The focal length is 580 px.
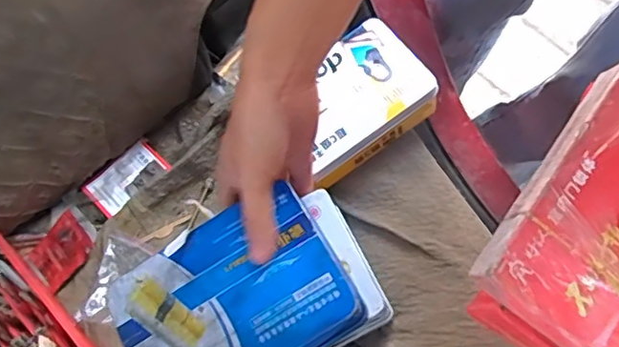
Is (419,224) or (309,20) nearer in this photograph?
(309,20)

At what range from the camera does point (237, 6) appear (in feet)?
1.765

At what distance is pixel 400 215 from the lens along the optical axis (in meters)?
0.456

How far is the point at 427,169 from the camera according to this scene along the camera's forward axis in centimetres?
47.3

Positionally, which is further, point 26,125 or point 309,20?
point 26,125

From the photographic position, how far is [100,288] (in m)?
0.468

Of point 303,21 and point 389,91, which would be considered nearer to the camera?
point 303,21

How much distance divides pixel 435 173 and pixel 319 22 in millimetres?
200

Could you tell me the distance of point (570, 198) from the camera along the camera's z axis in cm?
27.3

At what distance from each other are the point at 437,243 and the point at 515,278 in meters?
0.176

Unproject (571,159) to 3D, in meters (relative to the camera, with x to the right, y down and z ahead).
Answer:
(0.123, -0.007, 0.276)

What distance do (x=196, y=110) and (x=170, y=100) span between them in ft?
0.111

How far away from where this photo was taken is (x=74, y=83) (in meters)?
0.423

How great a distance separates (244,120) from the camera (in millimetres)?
338

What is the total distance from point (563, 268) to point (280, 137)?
168 millimetres

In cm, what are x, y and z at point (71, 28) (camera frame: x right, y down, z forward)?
(-16.1, -9.8, 38.6)

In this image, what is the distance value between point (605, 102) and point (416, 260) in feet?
0.647

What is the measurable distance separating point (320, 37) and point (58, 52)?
194mm

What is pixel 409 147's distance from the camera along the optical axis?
481mm

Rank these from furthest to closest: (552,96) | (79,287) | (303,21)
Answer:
(552,96) > (79,287) > (303,21)

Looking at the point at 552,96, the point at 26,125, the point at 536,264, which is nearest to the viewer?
the point at 536,264

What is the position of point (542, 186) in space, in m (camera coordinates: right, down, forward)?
(0.109, 0.006, 0.275)

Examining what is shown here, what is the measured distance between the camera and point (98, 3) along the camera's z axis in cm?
38.1
